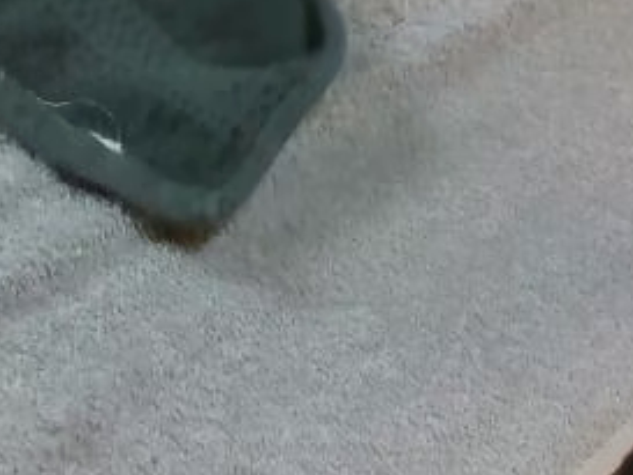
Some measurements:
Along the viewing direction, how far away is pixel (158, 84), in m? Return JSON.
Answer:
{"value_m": 0.433}
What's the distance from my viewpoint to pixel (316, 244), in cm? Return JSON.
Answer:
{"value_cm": 42.3}
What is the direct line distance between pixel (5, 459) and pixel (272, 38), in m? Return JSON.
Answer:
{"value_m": 0.176}
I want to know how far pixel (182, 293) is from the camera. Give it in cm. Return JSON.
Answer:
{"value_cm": 39.7}
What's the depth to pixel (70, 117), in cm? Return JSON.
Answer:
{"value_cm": 41.5}
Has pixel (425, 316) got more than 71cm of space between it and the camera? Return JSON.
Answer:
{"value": false}
